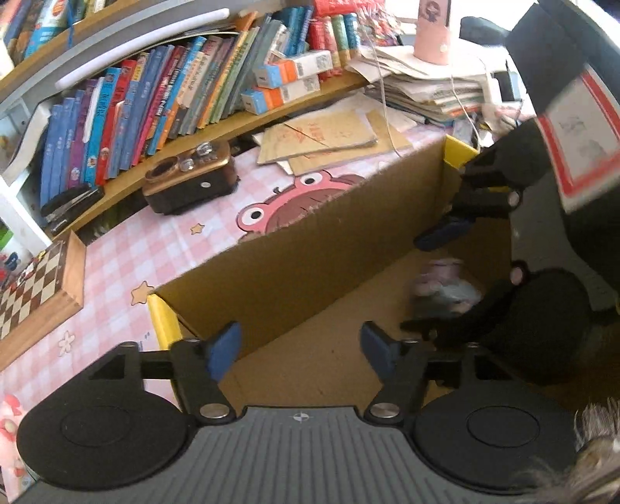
Prompt: depth of pixel column 297, row 52
A) 1978 mm B) 972 mm C) 4026 mm D) 477 mm
Response: D

Prompt: Pixel column 128, row 333 is less than 600 mm from camera, true?
A) No B) Yes
Response: B

Prompt: How far from the camera would you say pixel column 378, row 68 is?
A) 198 mm B) 91 mm C) 431 mm
Response: C

Prompt: At what distance from the camera does pixel column 399, row 380 appear?
A) 35 mm B) 73 mm C) 16 mm
Response: B

Prompt: Quick sanity check: pixel column 185, row 117 more than 1000 mm out from the camera?
A) No B) Yes
Response: A

